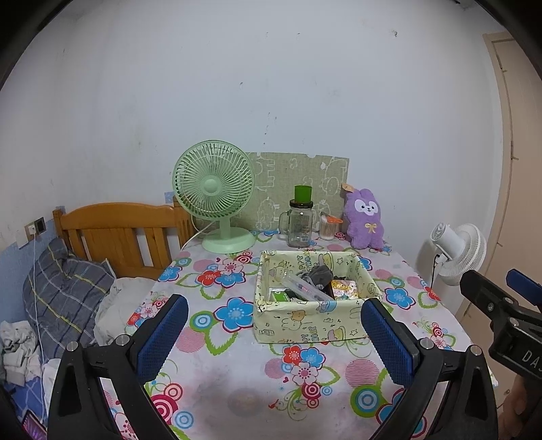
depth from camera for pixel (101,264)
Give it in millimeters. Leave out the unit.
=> 764
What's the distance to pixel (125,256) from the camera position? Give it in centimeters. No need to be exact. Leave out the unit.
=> 80
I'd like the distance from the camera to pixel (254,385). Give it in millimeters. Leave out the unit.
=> 243
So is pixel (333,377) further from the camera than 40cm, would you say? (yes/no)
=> No.
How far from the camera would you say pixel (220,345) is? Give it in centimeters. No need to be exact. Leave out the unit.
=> 31
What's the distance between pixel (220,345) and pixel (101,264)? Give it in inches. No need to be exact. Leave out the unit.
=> 35
